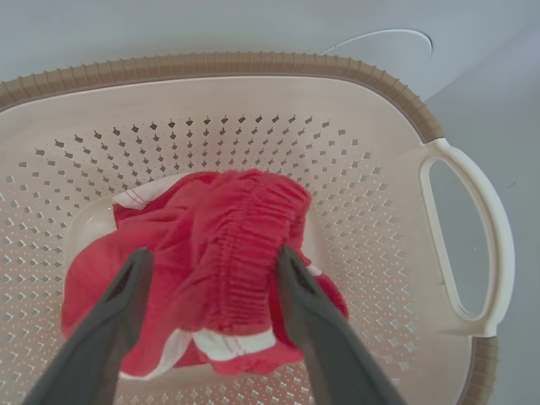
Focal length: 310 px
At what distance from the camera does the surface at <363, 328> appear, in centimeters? 20.6 cm.
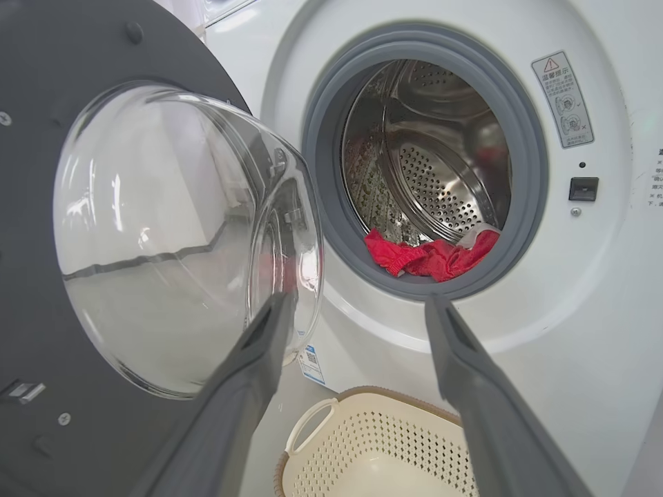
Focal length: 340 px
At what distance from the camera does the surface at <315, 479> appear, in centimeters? 51.5 cm.
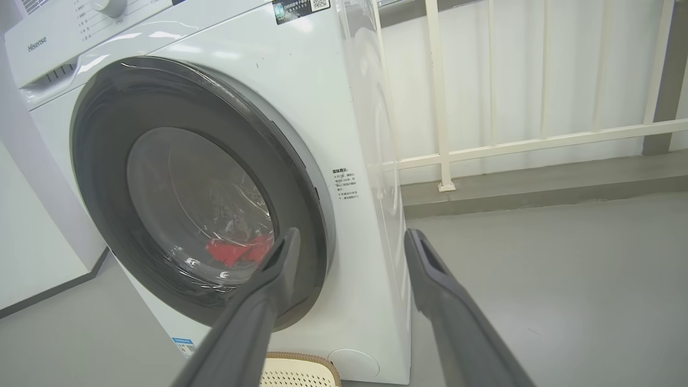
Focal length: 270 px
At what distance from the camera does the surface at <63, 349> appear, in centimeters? 97.8 cm.
